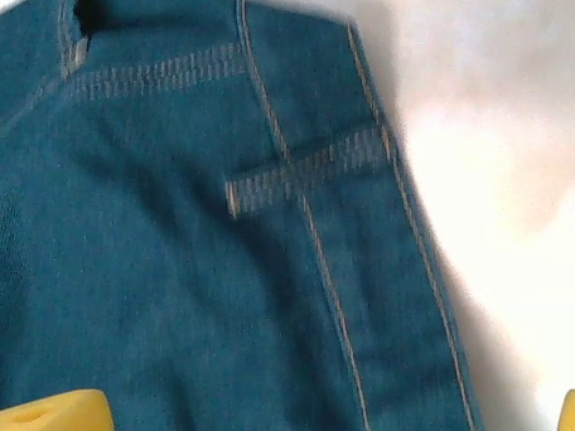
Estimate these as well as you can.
| the point at (323, 163) to the point at (360, 323) dist (centimeters) | 5.9 |
| the point at (254, 101) z-depth (centimeters) | 18.8 |
| the point at (279, 144)–the point at (139, 158) distance (centimeters) | 5.5 |
| point-to-point distance the point at (254, 101)–the point at (550, 155) (centimeters) | 10.5 |
| depth of the point at (550, 155) (centimeters) | 14.9 |
| depth of the point at (279, 144) (centimeters) | 18.5 |
| the point at (139, 158) camera depth (centimeters) | 19.5 |
| the point at (360, 323) distance to camera (centimeters) | 17.0 |
